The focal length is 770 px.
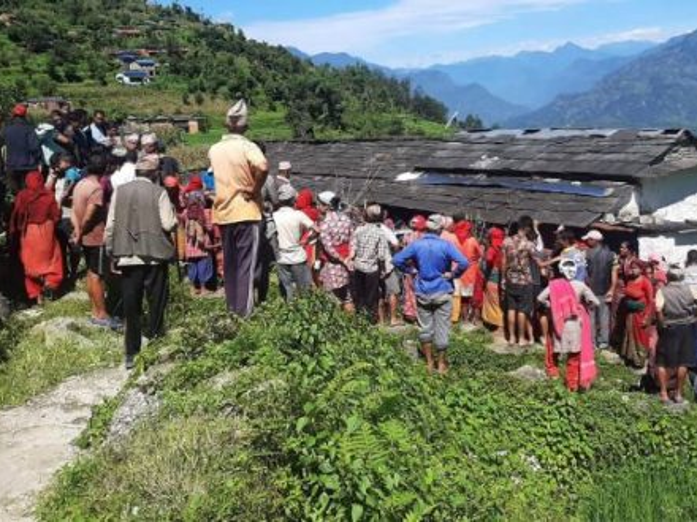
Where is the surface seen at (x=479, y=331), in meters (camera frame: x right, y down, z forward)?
(1.79, 0.96, 10.47)

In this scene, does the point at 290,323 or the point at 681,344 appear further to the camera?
the point at 681,344

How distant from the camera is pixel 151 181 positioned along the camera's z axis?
6337 mm

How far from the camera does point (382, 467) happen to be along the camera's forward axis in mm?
3754

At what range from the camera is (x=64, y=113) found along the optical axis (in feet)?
38.6

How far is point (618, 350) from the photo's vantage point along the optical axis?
389 inches

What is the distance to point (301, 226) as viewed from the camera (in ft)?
25.8

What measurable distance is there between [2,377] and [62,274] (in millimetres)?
2295

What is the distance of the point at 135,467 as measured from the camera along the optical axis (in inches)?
161

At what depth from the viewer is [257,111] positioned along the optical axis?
195ft

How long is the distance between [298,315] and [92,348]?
2.34m

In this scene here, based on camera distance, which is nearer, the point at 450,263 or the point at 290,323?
the point at 290,323

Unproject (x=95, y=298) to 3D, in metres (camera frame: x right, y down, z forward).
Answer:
(-2.50, 0.37, 7.64)

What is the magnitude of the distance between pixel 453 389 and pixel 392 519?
121 inches

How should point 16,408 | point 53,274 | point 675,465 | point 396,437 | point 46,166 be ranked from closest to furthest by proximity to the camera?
point 396,437, point 16,408, point 675,465, point 53,274, point 46,166

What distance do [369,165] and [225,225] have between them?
13.5 metres

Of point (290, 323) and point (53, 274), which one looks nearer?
point (290, 323)

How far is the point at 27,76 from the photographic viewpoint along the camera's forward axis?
2010 inches

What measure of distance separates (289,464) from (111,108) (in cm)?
4930

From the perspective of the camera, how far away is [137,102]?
53.6 meters

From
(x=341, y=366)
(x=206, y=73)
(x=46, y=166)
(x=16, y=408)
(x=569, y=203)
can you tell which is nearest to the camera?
(x=341, y=366)

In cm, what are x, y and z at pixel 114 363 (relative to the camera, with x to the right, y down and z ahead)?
(-205, 90, 675)

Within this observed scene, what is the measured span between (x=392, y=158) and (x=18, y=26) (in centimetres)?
5244
